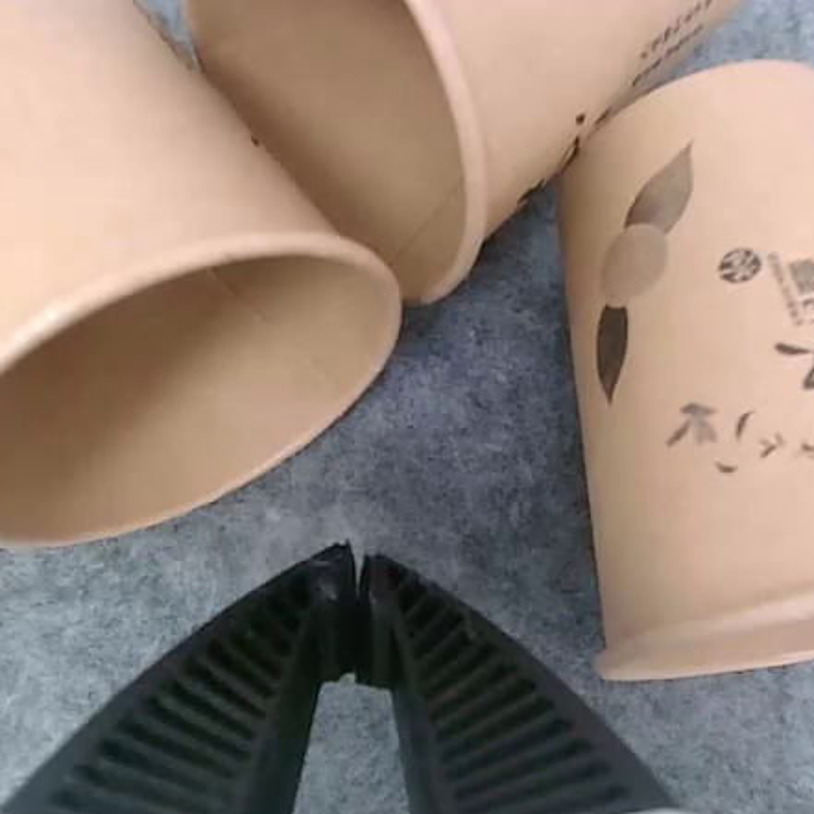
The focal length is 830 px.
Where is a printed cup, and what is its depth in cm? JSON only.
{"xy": [750, 370], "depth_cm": 10.9}
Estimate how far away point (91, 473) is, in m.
0.147
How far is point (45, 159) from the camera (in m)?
0.104
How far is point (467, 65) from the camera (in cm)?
10.6
